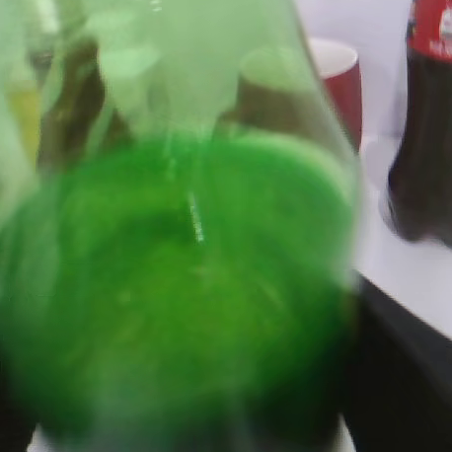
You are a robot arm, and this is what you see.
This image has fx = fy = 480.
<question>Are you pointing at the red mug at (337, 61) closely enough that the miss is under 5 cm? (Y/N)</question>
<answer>N</answer>
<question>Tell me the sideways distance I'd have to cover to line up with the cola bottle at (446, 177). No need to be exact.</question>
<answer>right by 14 cm</answer>
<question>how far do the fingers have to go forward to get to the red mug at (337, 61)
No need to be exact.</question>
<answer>approximately 23 cm</answer>
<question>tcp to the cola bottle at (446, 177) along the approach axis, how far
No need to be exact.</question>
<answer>approximately 13 cm</answer>
